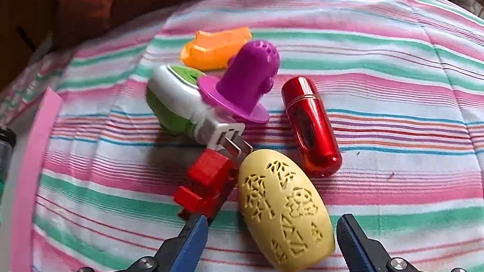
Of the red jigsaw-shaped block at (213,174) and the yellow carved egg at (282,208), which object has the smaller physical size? red jigsaw-shaped block
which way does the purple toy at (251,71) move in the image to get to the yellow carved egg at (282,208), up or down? down
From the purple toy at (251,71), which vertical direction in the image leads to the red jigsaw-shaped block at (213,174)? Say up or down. down
